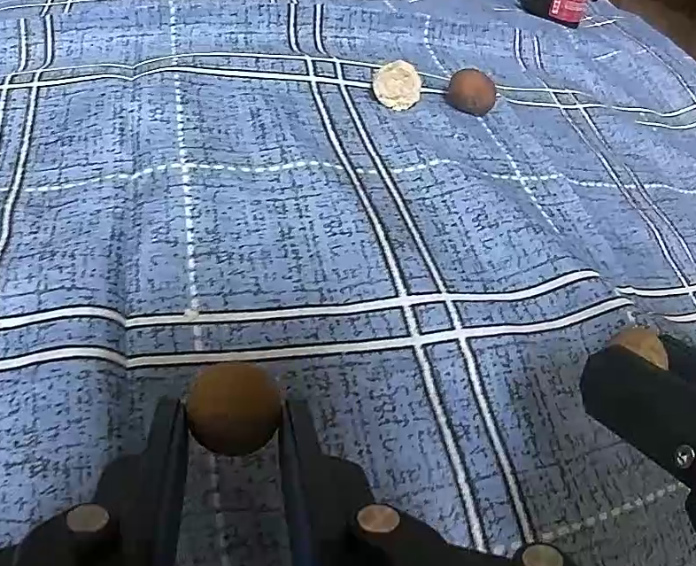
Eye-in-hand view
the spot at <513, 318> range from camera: 187 millimetres
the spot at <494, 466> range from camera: 150 millimetres
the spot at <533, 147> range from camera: 263 millimetres
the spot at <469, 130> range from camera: 260 millimetres
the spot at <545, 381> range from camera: 172 millimetres
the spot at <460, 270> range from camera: 198 millimetres
